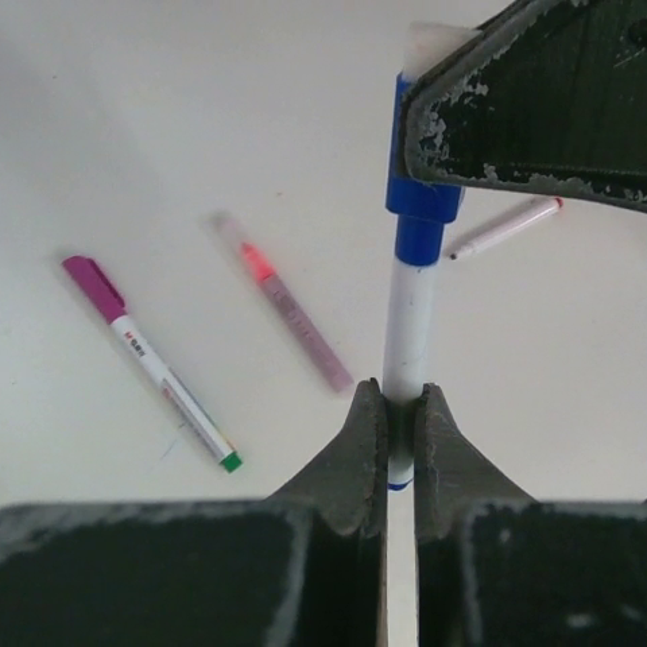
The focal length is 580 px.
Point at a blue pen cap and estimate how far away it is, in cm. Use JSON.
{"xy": [426, 202], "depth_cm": 10.3}
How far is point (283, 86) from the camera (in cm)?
36.2
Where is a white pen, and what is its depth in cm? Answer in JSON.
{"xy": [525, 214], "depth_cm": 37.3}
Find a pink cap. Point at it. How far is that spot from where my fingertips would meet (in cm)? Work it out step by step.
Where the fingertips would meet: at (405, 395), depth ≈ 14.9 cm
Pink cap: at (88, 276), depth ≈ 30.2 cm
Forward = object depth - fingertip depth = 30.2 - 14.9 = 15.3 cm
Right of the fingertips ≈ -16.8 cm
Down from the fingertips ≈ -4.3 cm
Distance = √(forward² + right² + down²) = √(15.3² + (-16.8)² + (-4.3)²) = 23.1 cm
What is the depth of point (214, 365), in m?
0.312
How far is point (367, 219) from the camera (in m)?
0.351
